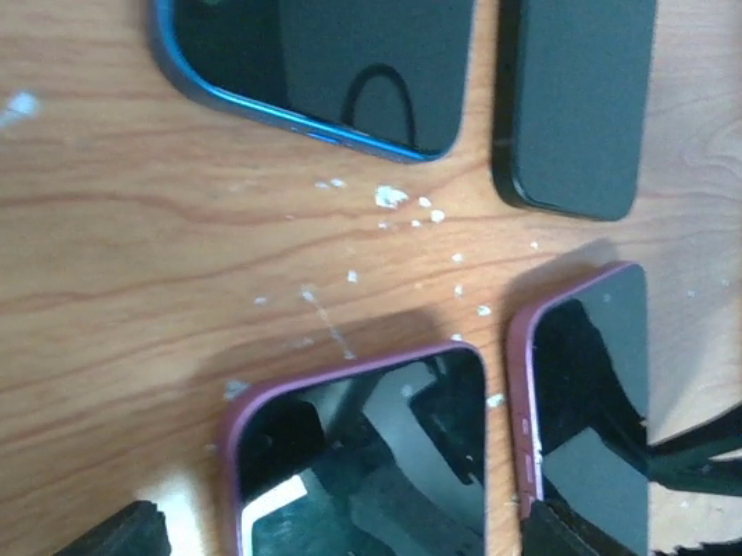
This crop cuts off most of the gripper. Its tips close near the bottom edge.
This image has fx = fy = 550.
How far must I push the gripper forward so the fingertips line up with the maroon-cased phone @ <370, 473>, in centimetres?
2.4 centimetres.

